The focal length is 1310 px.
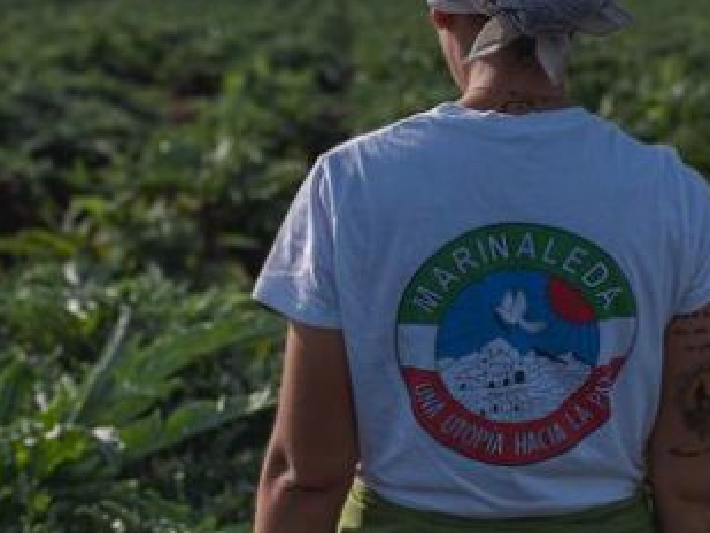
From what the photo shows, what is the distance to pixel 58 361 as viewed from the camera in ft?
15.0

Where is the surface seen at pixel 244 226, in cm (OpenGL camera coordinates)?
(-64, 24, -784)

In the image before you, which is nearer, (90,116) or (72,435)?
(72,435)

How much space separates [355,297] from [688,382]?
1.53ft

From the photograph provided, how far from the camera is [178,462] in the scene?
382cm

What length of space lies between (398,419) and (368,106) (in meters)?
11.8

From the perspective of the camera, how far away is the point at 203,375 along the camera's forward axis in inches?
170

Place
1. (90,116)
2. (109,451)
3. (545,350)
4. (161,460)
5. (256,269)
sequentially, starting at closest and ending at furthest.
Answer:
(545,350) → (109,451) → (161,460) → (256,269) → (90,116)

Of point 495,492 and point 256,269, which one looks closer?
point 495,492

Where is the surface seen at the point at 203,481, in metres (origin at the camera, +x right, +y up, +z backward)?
(-0.43, -0.62, -3.87)

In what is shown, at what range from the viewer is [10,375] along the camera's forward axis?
358 centimetres

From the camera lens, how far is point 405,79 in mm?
15662

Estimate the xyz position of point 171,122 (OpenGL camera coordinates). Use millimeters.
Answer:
(-1911, 1512, -14034)

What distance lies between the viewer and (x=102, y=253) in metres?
6.72

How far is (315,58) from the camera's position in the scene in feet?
64.2

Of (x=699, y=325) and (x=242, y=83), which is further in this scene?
(x=242, y=83)

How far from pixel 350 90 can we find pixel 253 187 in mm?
8127

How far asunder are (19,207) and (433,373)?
8372mm

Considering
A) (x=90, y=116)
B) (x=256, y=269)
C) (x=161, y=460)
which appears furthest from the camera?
(x=90, y=116)

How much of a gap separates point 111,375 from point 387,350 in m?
2.18

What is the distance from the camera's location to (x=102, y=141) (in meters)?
10.8

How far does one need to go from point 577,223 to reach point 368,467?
44 centimetres

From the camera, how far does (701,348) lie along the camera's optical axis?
169 cm
